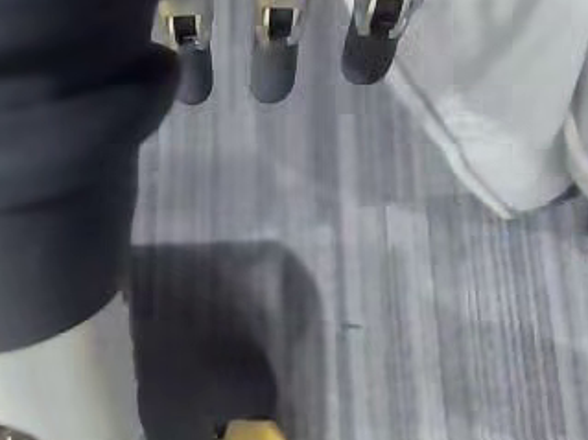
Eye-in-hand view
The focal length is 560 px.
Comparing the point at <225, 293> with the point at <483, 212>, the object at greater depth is the point at <225, 293>.
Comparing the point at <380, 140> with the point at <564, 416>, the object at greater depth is the point at <380, 140>.
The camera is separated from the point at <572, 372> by 58.9cm.
